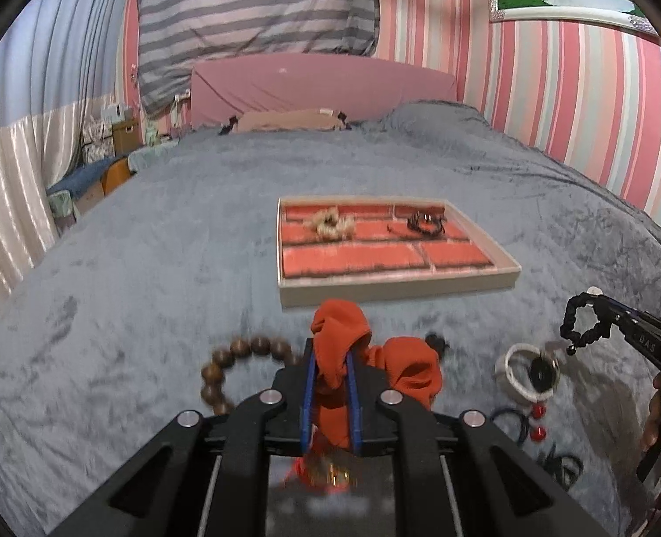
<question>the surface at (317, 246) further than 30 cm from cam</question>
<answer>yes</answer>
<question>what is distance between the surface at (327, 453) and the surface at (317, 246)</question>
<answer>Estimated: 28.1 cm.</answer>
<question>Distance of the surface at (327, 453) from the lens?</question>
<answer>16.4 cm from the camera.</answer>
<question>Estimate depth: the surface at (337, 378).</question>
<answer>That's 9.5 cm.</answer>
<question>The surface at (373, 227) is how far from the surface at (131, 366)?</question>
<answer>Just about 40.5 cm.</answer>
